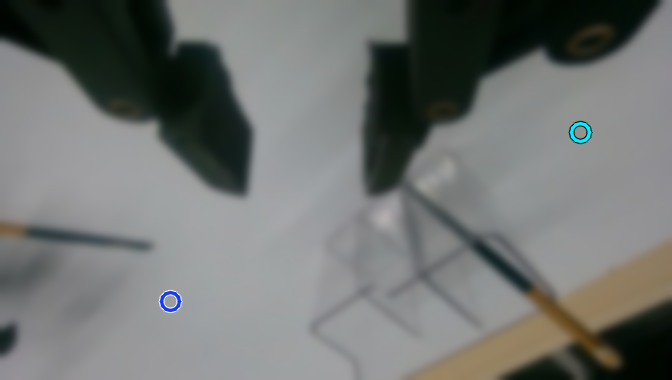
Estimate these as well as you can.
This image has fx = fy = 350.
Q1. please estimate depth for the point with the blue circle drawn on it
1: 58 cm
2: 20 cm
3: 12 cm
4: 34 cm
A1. 4

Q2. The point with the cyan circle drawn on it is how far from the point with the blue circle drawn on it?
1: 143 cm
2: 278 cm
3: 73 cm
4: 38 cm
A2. 4

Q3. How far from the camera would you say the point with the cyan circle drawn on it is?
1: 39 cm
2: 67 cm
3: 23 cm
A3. 3

